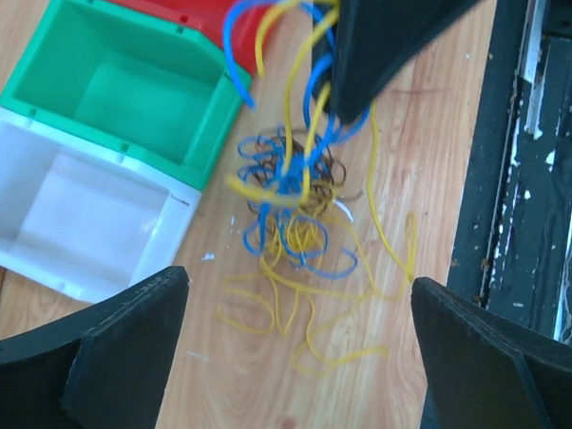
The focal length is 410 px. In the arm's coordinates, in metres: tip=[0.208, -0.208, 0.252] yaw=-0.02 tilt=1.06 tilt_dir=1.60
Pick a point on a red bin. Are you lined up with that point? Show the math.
Red bin: at (199, 18)
Where the gripper would land if lowered vertically: (322, 297)
Error right in the picture ≈ -0.104 m
Error up in the picture ≈ 0.231 m
Picture right, in the arm's axes = (cos(yaw), sin(yaw)) = (cos(-0.02), sin(-0.02)) = (1.000, -0.020)
Picture up, in the arm's axes = (-sin(yaw), cos(yaw)) = (0.020, 1.000)
Move = error right × picture right + error up × picture up = -0.104 × (1.000, -0.020) + 0.231 × (0.020, 1.000) = (-0.099, 0.233) m
New position = tip + move = (0.208, -0.208) + (-0.099, 0.233) = (0.109, 0.025) m
Length of the move = √((-0.099)² + 0.233²) = 0.253 m
Lined up (within 0.02 m)? 0.253 ≥ 0.02, so no
